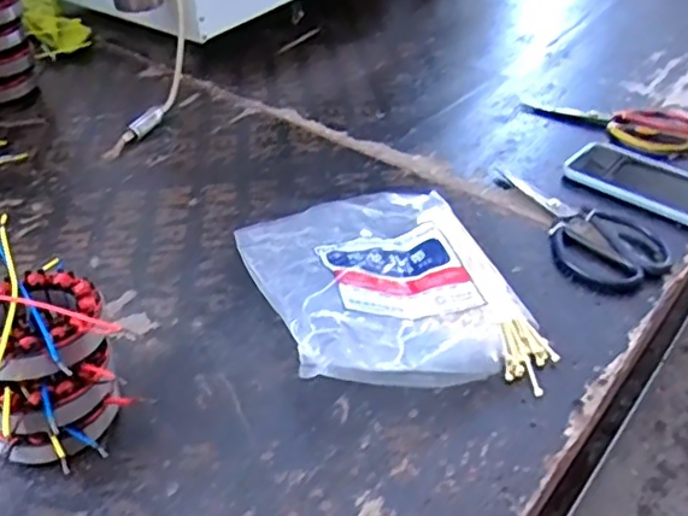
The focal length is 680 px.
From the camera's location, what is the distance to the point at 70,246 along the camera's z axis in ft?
2.062

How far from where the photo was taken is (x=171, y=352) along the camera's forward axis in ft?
1.718

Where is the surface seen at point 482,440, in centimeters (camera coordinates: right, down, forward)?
(9.4, 12.4, 46.3)

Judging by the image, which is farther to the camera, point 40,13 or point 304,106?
point 40,13

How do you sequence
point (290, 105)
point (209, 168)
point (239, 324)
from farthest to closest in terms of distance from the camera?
point (290, 105)
point (209, 168)
point (239, 324)

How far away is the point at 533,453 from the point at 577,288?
17.8 cm

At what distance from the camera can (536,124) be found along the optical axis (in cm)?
80.2

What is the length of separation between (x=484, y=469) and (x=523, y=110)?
0.528 metres

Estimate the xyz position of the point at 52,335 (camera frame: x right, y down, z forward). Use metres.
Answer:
(-0.175, 0.047, 0.401)

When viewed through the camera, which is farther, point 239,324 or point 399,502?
point 239,324

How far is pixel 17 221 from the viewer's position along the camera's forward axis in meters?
0.652

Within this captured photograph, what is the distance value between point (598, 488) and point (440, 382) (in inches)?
27.14

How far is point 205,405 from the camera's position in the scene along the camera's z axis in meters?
0.485

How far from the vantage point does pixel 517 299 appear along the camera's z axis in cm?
54.6

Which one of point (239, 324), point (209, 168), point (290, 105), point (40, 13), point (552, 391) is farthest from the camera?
point (40, 13)

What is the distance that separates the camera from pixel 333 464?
442 millimetres

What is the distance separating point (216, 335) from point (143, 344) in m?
0.057

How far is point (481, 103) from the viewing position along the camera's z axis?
862mm

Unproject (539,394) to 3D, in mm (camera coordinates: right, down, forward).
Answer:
(139, 98, 488)

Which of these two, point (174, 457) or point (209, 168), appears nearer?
point (174, 457)

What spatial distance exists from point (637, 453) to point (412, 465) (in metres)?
0.756

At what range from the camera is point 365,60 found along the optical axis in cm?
96.4

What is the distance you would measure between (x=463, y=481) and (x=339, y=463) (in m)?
0.080
